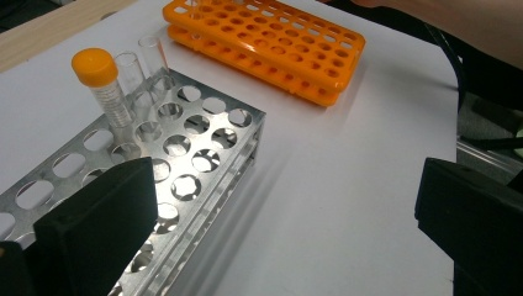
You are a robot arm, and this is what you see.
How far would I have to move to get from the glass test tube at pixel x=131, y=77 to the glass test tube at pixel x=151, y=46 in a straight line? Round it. Just about 1 in.
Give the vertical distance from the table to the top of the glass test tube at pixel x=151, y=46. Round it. It reaches 4 in.
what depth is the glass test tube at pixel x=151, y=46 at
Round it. About 7 in from the camera.
